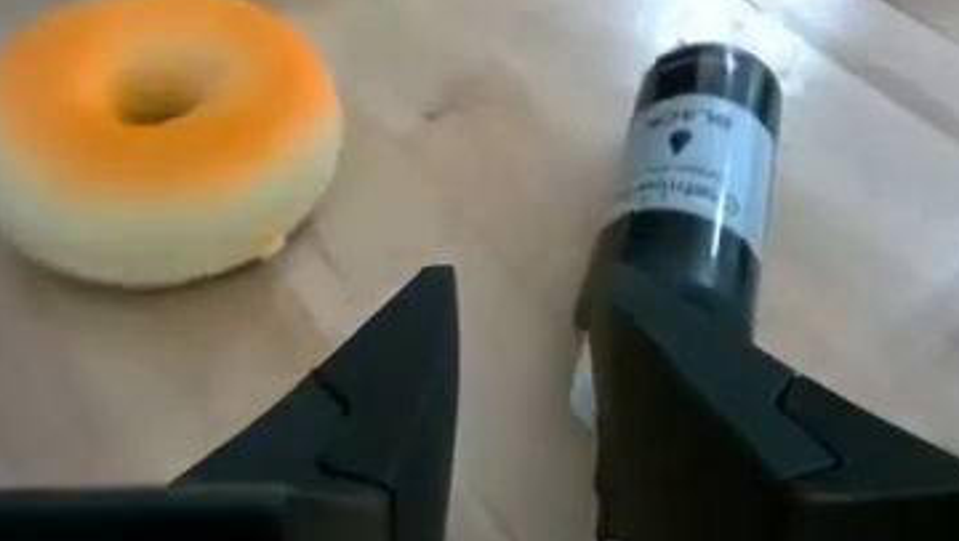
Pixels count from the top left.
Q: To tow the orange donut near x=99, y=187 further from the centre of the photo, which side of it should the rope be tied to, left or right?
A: left
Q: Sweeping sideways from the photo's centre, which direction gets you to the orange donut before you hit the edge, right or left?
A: left
